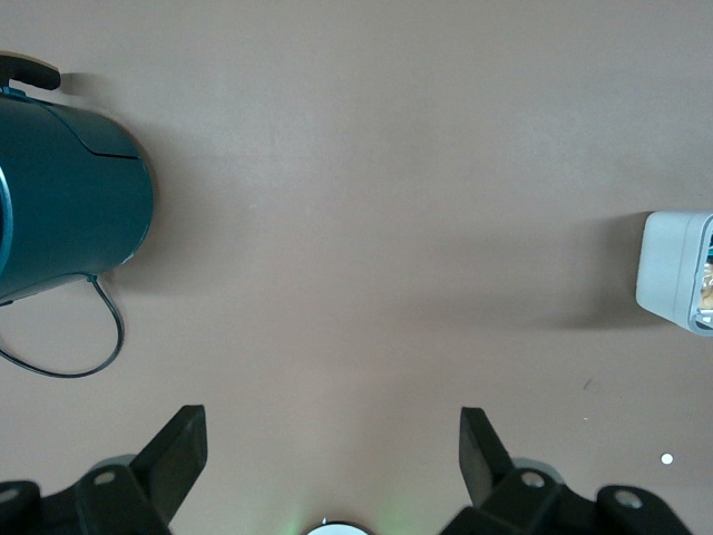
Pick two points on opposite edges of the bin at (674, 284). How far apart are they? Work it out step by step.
Physical size: about 14.1 cm
Edges: (674, 212), (674, 322)
Size in the image = 322 - 212 = 110 px
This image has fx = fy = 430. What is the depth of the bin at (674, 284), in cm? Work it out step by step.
Distance from the camera = focal length * physical size / size in the image = 430 * 14.1 / 110 = 55.1 cm
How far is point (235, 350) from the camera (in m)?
0.655
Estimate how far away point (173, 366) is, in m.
0.662
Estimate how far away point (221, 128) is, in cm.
59.2
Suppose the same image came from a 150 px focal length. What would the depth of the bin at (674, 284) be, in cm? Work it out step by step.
Distance from the camera = focal length * physical size / size in the image = 150 * 14.1 / 110 = 19.2 cm
